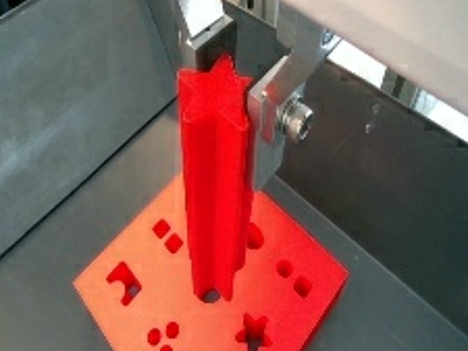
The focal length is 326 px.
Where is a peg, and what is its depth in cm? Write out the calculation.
Position in the image: (213, 190)
Opposite edges: (183, 178), (249, 175)
Apparent size = sqrt((249 - 183)**2 + (178 - 175)**2) = 66 px
Actual size ~ 2.8 cm
Distance = focal length * actual size / apparent size = 326 * 2.8 / 66 = 13.8 cm
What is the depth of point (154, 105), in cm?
57.6
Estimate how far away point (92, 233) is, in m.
0.47
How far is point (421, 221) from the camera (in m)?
0.37
